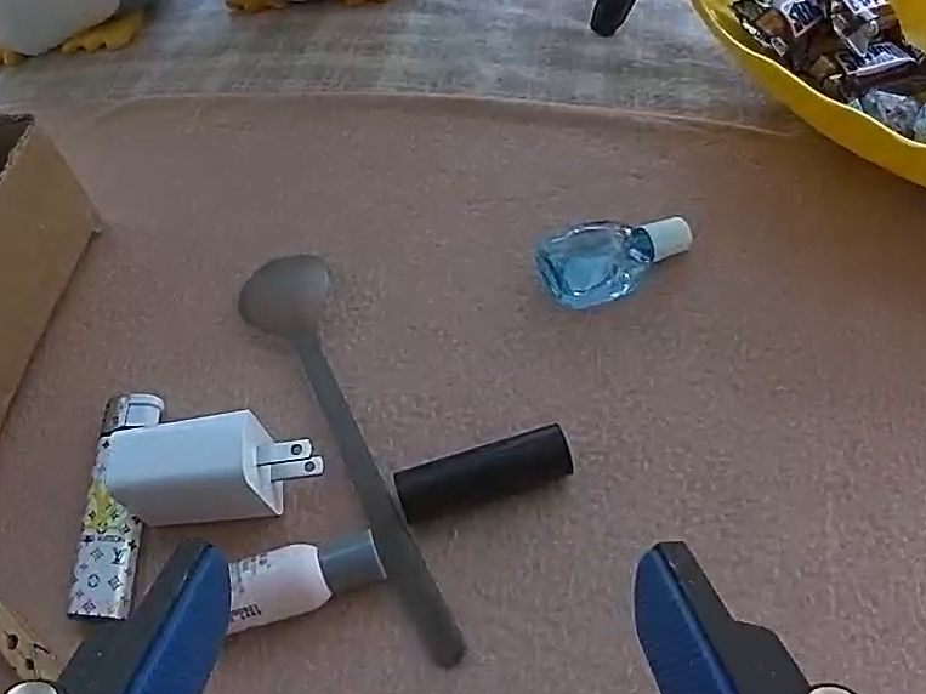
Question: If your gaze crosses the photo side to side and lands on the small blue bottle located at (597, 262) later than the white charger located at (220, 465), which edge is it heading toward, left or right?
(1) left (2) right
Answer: 2

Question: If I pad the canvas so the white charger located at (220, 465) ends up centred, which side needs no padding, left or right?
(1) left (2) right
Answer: 2

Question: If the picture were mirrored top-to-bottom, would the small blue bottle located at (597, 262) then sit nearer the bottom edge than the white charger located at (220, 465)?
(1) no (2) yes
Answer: 2

